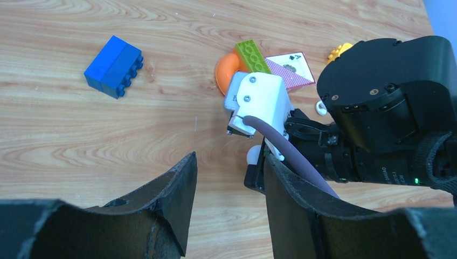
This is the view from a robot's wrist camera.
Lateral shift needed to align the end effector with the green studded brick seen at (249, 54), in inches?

1.1 in right

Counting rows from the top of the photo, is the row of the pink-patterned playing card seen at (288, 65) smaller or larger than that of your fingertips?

smaller

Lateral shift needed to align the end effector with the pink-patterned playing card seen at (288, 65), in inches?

3.7 in right

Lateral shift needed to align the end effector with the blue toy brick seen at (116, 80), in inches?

5.4 in left

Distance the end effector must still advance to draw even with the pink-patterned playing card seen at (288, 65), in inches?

10.2 in

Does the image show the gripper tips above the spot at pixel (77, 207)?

yes

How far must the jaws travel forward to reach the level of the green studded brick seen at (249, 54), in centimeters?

24.0 cm

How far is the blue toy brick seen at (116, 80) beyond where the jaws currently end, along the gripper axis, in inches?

5.5 in

